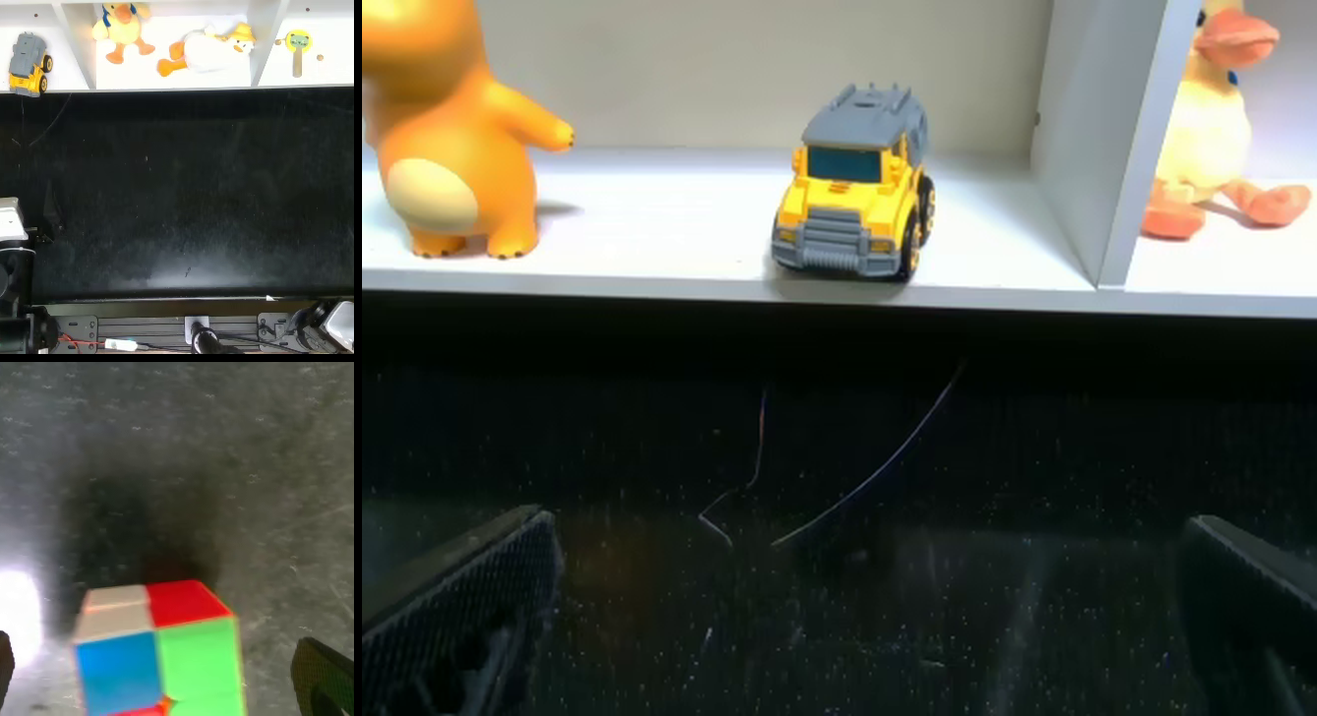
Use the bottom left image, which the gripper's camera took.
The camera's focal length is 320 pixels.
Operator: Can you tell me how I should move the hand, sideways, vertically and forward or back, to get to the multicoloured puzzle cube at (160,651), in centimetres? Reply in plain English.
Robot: About 0.2cm right, 0.6cm down and 0.1cm forward.
